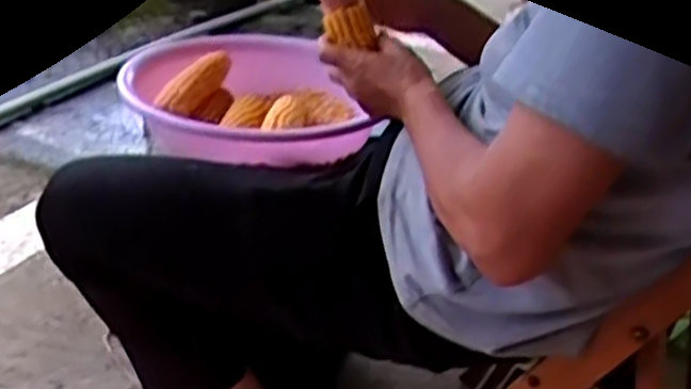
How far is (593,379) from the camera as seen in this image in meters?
0.760

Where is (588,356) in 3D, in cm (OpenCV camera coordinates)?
(22.3, 14.9, 74.7)

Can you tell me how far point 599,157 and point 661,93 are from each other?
0.223 feet

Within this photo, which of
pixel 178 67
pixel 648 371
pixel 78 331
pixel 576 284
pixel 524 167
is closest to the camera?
pixel 524 167

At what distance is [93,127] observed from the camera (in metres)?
1.977

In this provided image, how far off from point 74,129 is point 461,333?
147.1 centimetres

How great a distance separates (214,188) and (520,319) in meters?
0.304

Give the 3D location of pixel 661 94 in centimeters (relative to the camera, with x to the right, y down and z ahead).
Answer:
(20.6, -6.5, 53.1)

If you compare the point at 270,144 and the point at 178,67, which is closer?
the point at 270,144

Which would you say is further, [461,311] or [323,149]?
[323,149]

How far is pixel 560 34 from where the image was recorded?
0.556 meters

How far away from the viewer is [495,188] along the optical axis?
0.595 metres

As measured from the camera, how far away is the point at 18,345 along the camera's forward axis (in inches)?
49.07

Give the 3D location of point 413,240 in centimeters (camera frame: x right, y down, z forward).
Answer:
(6.1, 4.2, 74.1)

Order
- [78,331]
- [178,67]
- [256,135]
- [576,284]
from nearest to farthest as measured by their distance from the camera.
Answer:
[576,284] < [256,135] < [178,67] < [78,331]

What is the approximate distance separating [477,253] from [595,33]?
0.185 meters

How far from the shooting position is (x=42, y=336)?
4.174 ft

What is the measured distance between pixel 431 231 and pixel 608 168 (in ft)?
0.614

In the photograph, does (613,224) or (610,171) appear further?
(613,224)

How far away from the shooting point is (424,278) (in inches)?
28.66

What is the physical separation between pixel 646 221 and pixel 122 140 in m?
1.466

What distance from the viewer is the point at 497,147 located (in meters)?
0.594

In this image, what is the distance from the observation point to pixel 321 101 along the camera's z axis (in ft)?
3.730
